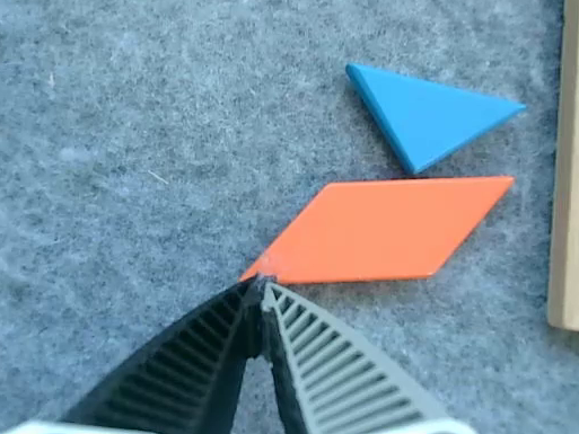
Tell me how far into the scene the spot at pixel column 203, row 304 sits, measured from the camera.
11.3 cm
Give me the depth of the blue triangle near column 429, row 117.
13.0 cm
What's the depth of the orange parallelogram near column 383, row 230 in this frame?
12.7 cm
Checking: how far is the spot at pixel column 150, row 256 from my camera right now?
13.5 cm
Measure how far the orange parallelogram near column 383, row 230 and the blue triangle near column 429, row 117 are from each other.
3.1 cm
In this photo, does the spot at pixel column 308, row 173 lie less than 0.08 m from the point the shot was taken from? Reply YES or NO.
NO
